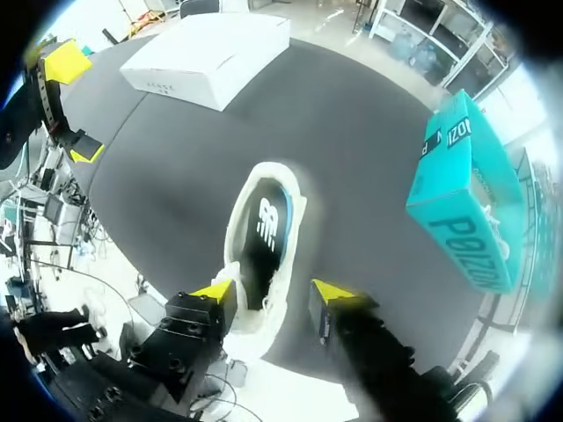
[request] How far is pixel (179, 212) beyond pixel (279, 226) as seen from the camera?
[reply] 91mm
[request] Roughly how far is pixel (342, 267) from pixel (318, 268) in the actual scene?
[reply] 41mm
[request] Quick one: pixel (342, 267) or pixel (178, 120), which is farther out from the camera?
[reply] Pixel (178, 120)
